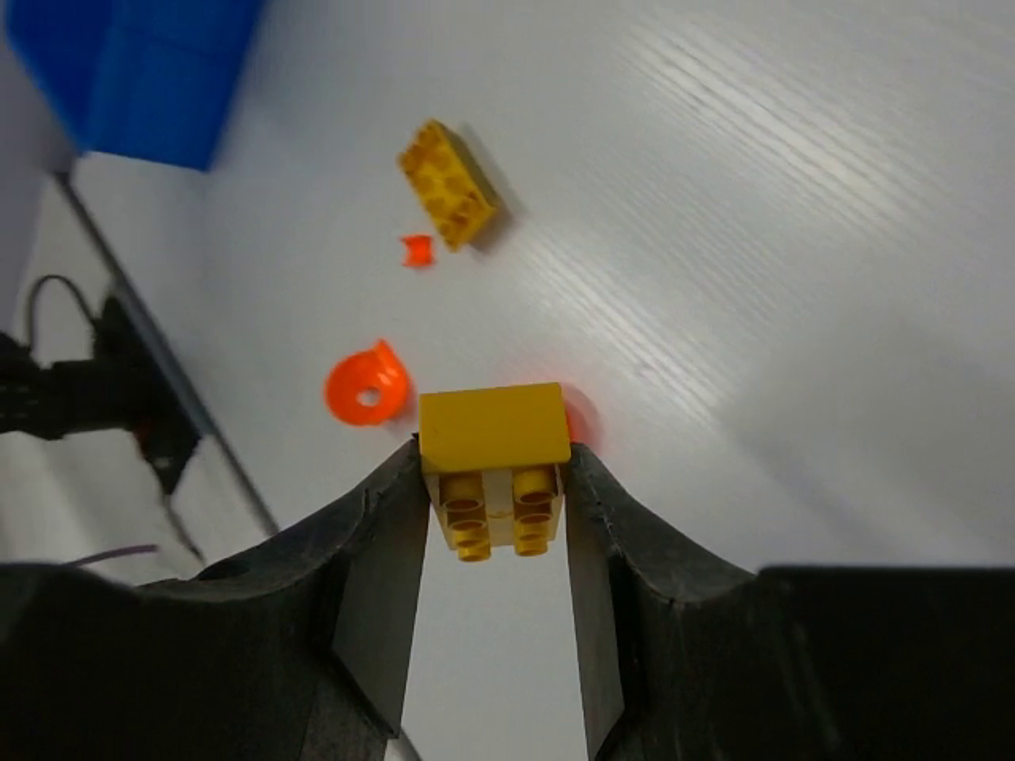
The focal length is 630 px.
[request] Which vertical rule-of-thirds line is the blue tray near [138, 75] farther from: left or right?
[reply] Right.
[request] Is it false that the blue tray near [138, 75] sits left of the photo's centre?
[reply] No.
